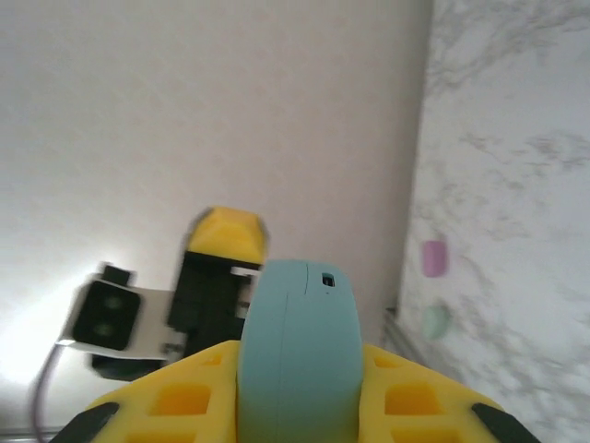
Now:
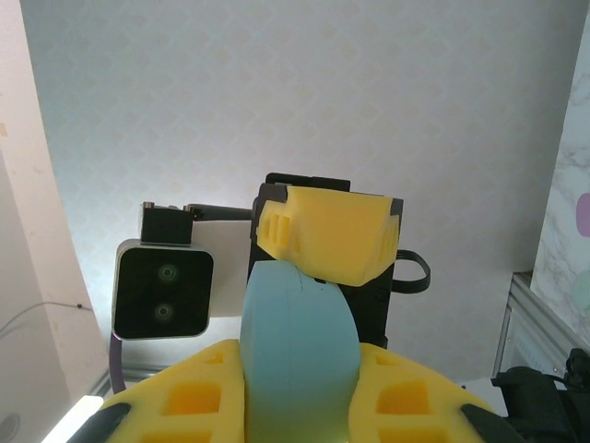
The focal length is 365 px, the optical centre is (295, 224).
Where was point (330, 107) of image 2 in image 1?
[221, 156]
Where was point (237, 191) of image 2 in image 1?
[126, 232]
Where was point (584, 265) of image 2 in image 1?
[430, 300]
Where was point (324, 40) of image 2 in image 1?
[215, 95]
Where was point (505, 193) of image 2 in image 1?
[376, 238]
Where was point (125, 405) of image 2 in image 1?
on the gripper
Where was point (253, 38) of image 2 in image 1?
[147, 87]
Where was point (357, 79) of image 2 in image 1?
[245, 133]
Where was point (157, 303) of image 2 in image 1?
moved
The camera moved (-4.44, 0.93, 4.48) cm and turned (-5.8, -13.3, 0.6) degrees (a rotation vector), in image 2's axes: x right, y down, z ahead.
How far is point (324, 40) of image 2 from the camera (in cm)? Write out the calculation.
In image 1: (215, 95)
Lens distortion: small
Corrected for the turn = (215, 95) rotated by (5.8, 13.3, -0.6) degrees = (298, 56)
Shift in x = 298 - 324 = -26 px
Pixels from centre = 298 - 295 = 3 px
Depth = (focal length · move right - pixels from centre · move ahead) / shift = (365 · (-4.44) - 3 · 4.48) / (-26) = (-1620.6 - 13.44) / (-26) = -1634.04 / (-26) = 62.8 cm
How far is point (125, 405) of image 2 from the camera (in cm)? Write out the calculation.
In image 1: it moves with the camera, so can't triangulate
Estimated depth ≈ 6.2 cm
